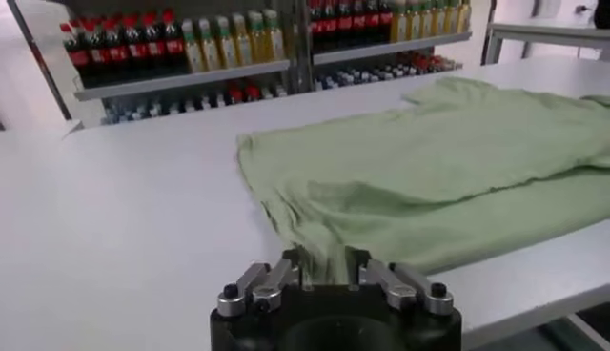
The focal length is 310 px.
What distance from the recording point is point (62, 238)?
0.335 metres

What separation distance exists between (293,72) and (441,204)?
1.219 metres

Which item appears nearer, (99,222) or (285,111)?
(99,222)

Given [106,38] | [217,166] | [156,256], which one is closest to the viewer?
[156,256]

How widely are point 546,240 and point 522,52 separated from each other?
9.208ft

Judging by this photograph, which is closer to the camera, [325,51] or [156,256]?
[156,256]

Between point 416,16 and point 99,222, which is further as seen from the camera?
point 416,16

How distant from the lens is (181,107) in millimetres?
1462

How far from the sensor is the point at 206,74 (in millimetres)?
1320

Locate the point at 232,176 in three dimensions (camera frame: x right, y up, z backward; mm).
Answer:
(-102, 2, -421)

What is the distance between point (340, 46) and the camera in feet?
4.875

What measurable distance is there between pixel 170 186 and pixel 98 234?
0.100 metres

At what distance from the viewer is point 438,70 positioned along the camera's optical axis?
5.381 ft

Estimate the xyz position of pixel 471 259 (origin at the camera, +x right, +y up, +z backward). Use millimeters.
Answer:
(141, -70, -269)

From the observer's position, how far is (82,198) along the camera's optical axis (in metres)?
0.400

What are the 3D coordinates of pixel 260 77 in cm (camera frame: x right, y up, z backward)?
(-24.2, 51.6, -160.2)

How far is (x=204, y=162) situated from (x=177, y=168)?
0.038 metres

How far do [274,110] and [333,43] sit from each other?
0.997 metres

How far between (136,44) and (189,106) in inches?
12.74

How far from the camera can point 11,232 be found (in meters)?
0.349

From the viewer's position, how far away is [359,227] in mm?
299

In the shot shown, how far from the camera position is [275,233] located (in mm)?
306

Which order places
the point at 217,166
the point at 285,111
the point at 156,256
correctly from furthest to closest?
1. the point at 285,111
2. the point at 217,166
3. the point at 156,256
